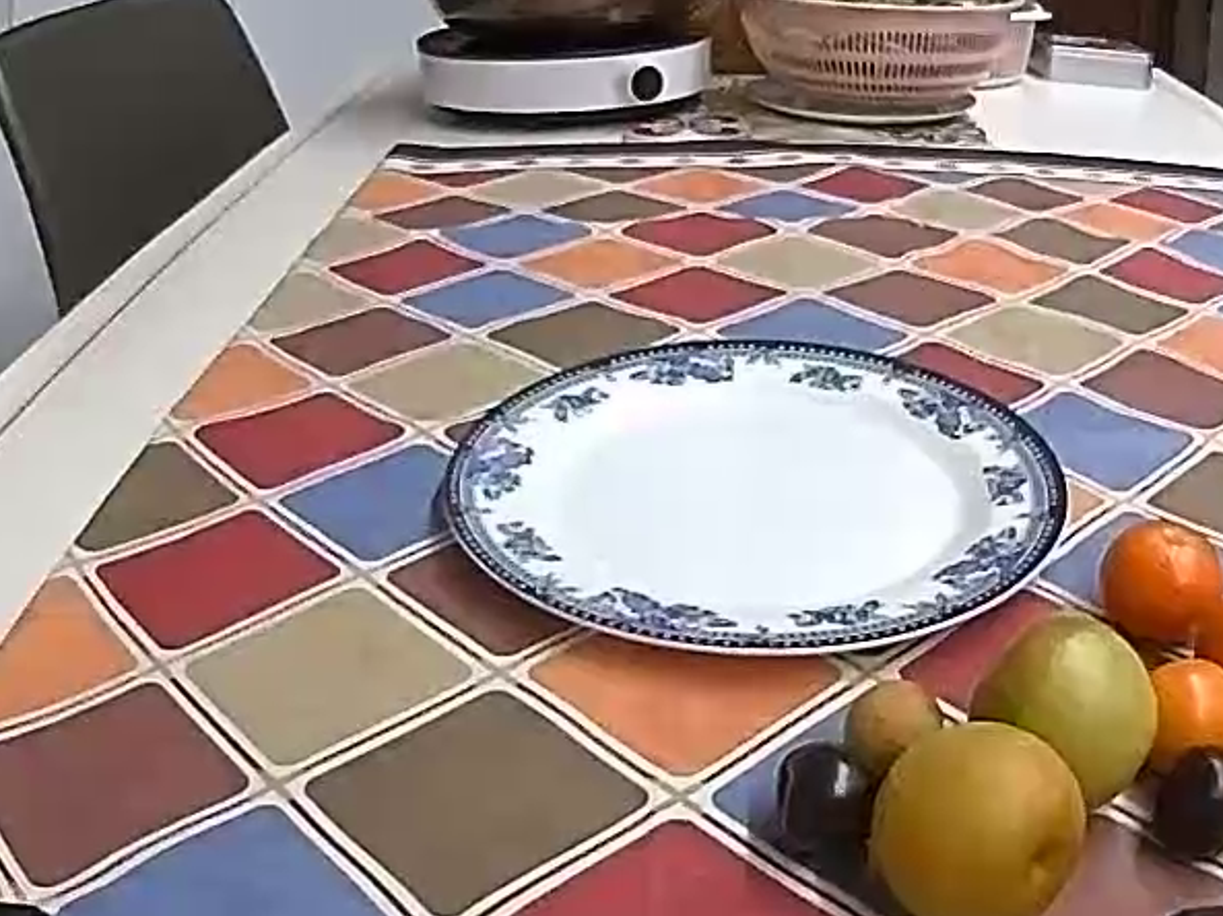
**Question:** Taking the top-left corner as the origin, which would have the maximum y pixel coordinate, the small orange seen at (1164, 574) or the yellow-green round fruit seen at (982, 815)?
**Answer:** The yellow-green round fruit

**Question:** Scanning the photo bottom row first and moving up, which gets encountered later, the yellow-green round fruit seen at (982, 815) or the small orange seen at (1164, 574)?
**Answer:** The small orange

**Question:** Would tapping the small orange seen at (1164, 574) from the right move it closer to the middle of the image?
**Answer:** Yes

